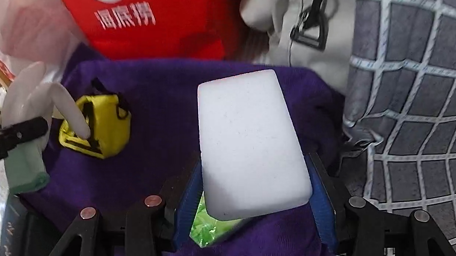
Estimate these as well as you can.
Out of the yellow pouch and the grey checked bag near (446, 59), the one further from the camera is the yellow pouch.
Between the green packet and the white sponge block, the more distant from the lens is the green packet.
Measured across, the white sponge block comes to 0.050 meters.
